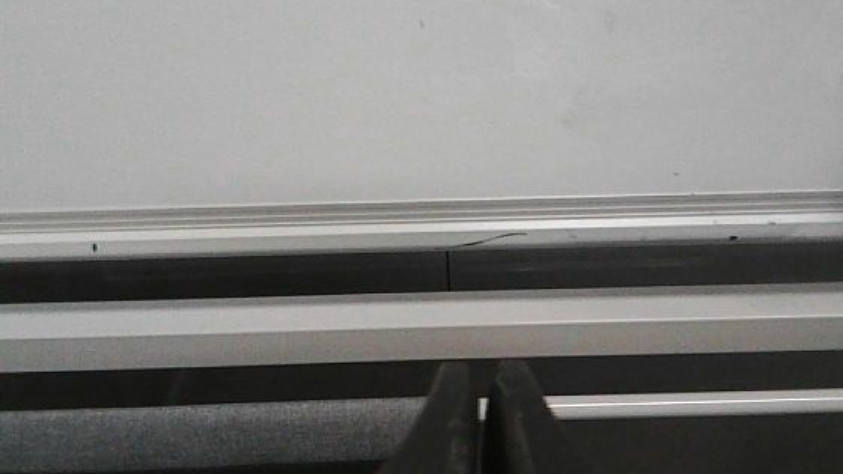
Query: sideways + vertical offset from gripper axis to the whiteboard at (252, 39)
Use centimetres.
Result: Shift 6.6 centimetres left and 4.0 centimetres up.
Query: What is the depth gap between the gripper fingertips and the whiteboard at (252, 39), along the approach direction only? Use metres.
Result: Around 0.127 metres forward.
